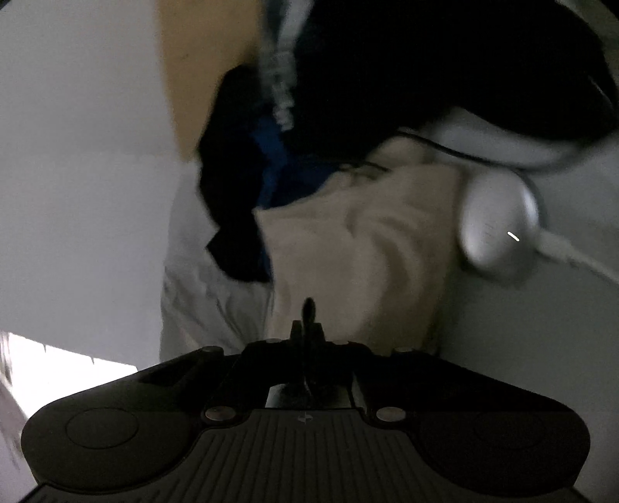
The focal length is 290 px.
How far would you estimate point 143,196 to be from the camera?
116.6 centimetres

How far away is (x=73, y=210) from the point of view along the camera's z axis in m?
1.065

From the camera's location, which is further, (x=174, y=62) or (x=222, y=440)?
(x=174, y=62)

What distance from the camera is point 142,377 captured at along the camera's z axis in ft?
0.218

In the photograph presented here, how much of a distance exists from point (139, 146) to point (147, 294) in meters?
0.705

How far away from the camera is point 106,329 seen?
3.711ft

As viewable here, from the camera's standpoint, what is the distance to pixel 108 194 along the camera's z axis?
3.660 feet

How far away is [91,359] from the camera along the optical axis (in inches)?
45.19

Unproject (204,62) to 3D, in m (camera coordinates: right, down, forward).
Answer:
(-0.244, -0.471, 0.540)

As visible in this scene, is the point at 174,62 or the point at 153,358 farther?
the point at 153,358

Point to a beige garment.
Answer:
(348, 240)

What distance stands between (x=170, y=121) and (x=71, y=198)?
0.696 meters

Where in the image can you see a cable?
(556, 246)

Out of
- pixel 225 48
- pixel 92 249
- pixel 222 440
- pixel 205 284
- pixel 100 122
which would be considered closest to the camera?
pixel 222 440

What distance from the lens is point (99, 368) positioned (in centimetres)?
117.0

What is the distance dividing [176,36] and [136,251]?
0.988 m

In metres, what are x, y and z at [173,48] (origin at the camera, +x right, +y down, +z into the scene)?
(-0.309, -0.489, 0.479)

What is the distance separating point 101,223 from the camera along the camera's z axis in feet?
3.646

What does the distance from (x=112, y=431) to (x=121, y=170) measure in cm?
145.7
